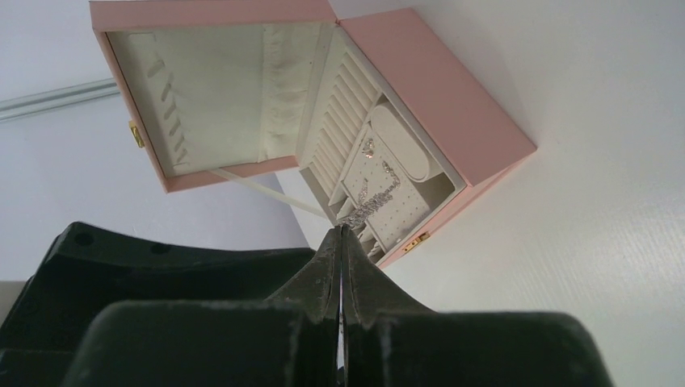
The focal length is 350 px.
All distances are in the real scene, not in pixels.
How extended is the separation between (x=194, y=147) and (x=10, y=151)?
0.612 m

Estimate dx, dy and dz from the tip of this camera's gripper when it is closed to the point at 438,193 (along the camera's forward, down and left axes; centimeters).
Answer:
(12.1, -1.7, -7.4)

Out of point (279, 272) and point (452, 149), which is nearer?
point (279, 272)

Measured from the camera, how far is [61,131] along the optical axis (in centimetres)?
74.5

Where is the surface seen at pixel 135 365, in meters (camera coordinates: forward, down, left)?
(0.029, 0.015, 0.018)

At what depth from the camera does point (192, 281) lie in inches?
6.63

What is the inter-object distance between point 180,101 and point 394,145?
0.651 ft

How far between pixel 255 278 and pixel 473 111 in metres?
0.201

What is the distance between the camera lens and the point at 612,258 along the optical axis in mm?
249

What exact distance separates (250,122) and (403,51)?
0.613 ft

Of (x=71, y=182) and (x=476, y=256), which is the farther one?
(x=71, y=182)

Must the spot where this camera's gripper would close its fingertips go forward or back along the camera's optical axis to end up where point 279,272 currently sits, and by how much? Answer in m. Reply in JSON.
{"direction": "forward", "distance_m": 0.027}

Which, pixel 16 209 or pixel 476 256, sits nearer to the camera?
pixel 476 256

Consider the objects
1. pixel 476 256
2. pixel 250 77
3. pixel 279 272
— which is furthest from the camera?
pixel 476 256

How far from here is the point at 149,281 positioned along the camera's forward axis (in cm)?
16.4

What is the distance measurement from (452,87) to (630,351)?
0.810 feet

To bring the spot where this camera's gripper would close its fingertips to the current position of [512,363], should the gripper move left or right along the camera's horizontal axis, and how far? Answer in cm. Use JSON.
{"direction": "right", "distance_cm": 1.6}

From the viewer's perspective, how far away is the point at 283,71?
1.083 feet

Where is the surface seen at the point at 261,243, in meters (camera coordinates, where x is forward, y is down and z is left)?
(0.870, 0.123, 0.210)

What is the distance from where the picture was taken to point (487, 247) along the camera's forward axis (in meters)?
0.351

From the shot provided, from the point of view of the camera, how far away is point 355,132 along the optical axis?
1.133ft

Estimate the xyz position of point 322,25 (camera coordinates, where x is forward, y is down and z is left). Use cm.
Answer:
(29.6, -14.4, 1.9)

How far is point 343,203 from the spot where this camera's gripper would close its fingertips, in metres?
0.281

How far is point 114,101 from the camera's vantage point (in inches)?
31.36

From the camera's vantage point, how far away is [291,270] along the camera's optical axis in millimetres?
177

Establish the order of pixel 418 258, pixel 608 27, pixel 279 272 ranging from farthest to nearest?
pixel 418 258
pixel 608 27
pixel 279 272

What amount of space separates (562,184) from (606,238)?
48 millimetres
